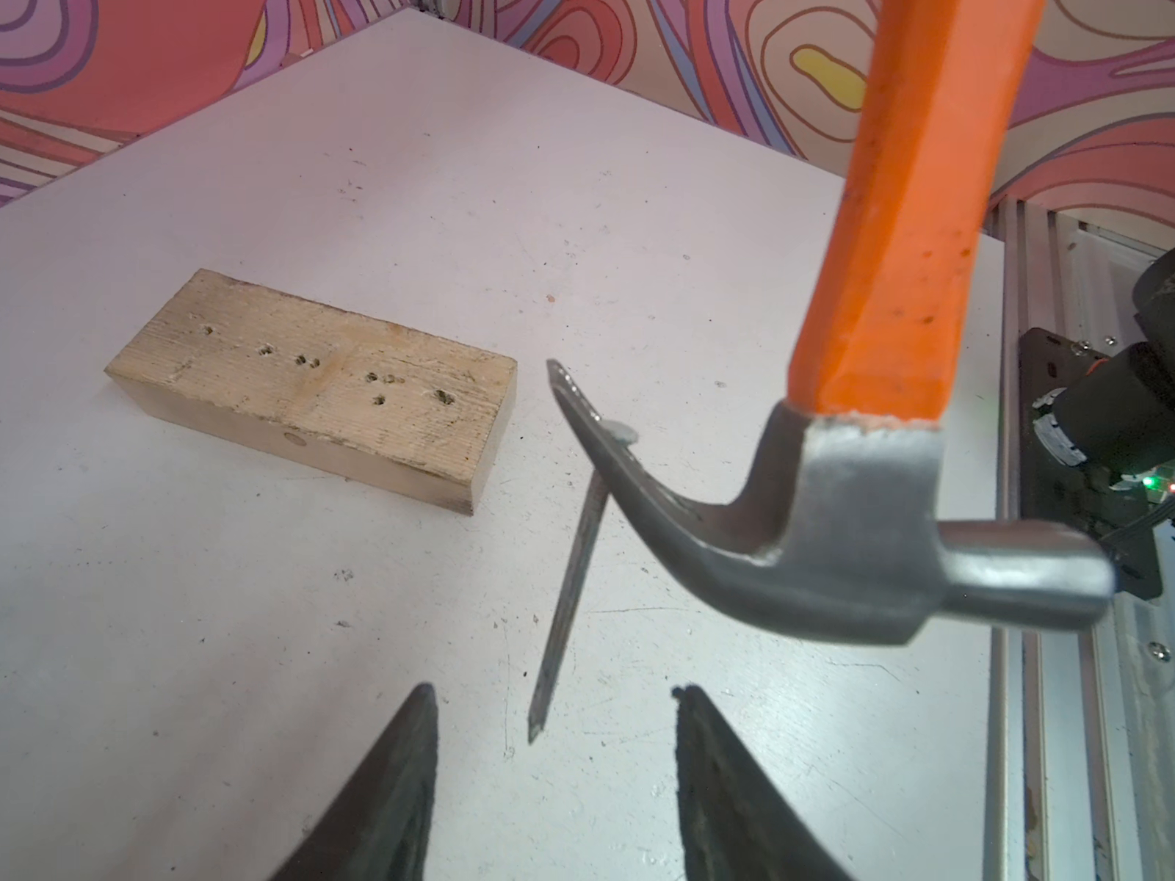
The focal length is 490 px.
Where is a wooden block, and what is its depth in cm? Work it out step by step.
Pixel: (366, 399)
Edge pixels: (287, 458), (333, 307)
Size in pixels = √((333 - 287)² + (458 - 307)²) = 158 px
Actual size ≈ 8.6 cm
Depth = focal length × actual size / size in pixels = 490 × 8.6 / 158 = 26.7 cm
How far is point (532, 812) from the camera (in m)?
0.208
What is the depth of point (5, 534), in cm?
24.6
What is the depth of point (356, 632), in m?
0.238
